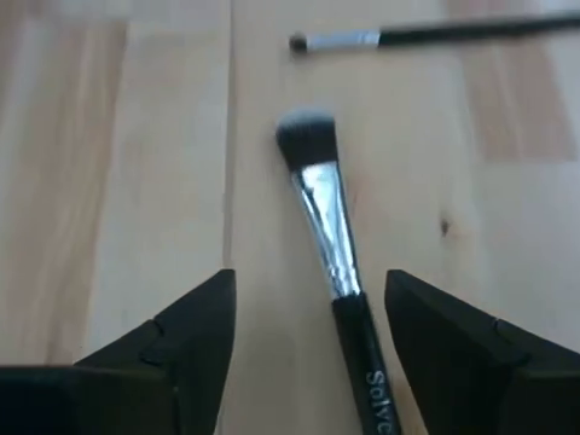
What's the distance from the claw tips to the silver ferrule seen at column 326, row 230? -> roughly 0.029 m
